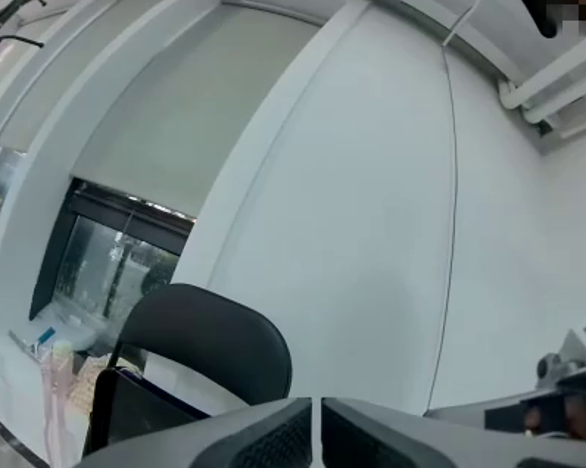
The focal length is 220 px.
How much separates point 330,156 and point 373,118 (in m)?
0.255

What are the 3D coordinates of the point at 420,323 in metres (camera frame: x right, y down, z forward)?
(0.394, 0.261, 0.581)

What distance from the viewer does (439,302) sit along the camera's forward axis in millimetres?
607

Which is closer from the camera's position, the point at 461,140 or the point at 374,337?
the point at 374,337

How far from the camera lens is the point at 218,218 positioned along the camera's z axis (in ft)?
1.932

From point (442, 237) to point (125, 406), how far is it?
40.79 inches

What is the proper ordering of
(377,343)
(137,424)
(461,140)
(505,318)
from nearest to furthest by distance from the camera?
(137,424) → (377,343) → (505,318) → (461,140)

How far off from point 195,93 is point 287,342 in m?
1.055

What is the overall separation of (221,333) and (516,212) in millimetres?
1283

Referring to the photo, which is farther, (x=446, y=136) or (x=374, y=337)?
(x=446, y=136)

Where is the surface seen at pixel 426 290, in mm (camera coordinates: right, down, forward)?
(419, 163, 612)

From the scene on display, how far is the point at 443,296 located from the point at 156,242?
3.488 feet

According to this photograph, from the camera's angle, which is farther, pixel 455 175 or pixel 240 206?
pixel 455 175

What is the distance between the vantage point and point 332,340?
54.1 centimetres

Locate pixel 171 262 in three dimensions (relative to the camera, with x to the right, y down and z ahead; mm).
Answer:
(-488, 98, 845)

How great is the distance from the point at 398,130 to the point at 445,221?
372mm

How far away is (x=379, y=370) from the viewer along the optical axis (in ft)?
1.734

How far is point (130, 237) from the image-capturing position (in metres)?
0.839

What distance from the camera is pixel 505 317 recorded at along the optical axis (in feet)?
2.063

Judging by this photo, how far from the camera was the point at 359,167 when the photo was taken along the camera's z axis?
0.696m

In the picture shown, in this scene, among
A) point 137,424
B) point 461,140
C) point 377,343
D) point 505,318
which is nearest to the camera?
point 137,424

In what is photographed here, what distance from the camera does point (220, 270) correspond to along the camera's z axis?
0.566m

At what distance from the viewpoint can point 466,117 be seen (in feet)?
2.866
